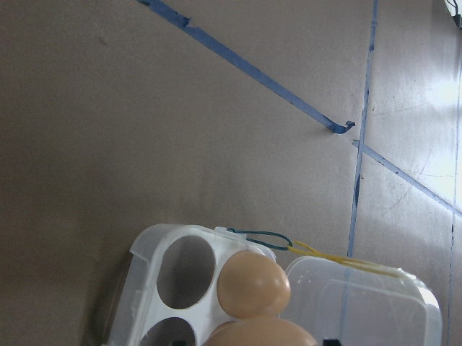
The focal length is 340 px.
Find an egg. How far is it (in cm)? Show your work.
Pixel: (253, 285)
Endpoints: (217, 284), (289, 284)
Apparent span = 289 - 217 = 72 px
True span: about 4.5 cm
Distance from the camera = focal length * true span / apparent span = 340 * 4.5 / 72 = 21.2 cm
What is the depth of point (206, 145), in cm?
24.7
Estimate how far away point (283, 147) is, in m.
0.308
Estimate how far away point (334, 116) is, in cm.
37.1
